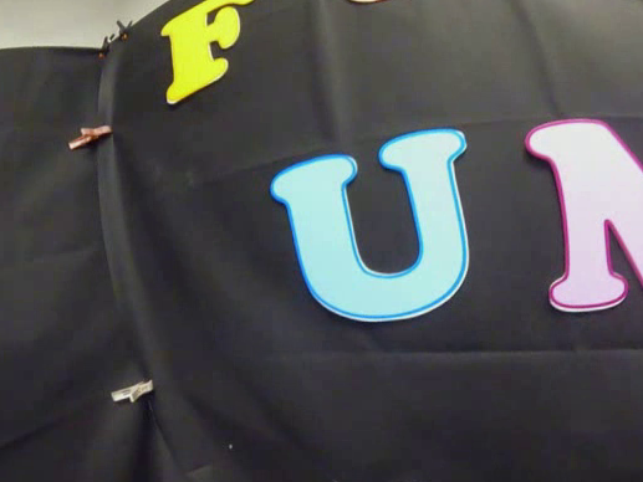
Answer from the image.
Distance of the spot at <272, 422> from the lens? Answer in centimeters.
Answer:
~76.3 centimeters.
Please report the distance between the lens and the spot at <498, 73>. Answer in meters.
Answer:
~0.554 meters.
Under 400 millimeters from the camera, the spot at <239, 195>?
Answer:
Nope.
